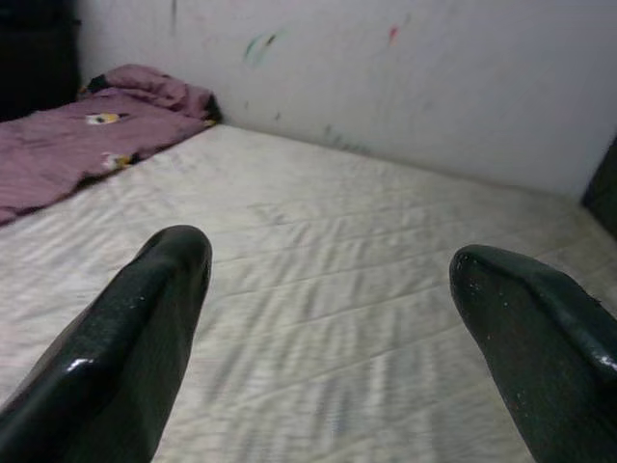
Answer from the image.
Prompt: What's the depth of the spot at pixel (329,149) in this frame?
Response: 1312 millimetres from the camera.

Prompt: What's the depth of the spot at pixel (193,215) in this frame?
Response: 841 millimetres from the camera.

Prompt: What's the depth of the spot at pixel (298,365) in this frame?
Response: 542 millimetres from the camera.

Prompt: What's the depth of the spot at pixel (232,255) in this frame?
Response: 737 millimetres from the camera.

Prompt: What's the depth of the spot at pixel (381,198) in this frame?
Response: 1048 millimetres from the camera.

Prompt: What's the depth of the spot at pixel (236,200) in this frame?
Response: 921 millimetres from the camera.

